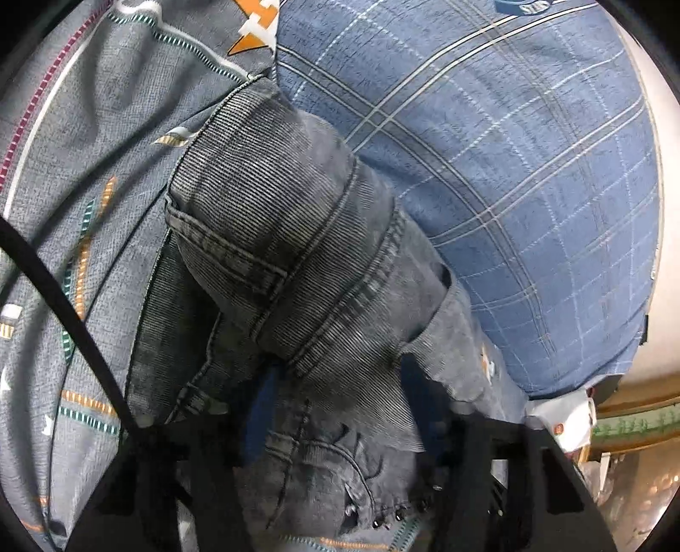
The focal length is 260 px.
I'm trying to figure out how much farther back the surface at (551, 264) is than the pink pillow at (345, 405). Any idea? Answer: I don't see a pink pillow.
What's the spatial distance between the surface at (524, 264) and the blue plaid pillow at (510, 170)? Answer: Roughly 15.2 centimetres.
Estimate the camera's range to the surface at (456, 97). Answer: Roughly 19.0 centimetres.
depth from camera for the surface at (467, 130) Answer: Roughly 21.4 centimetres.
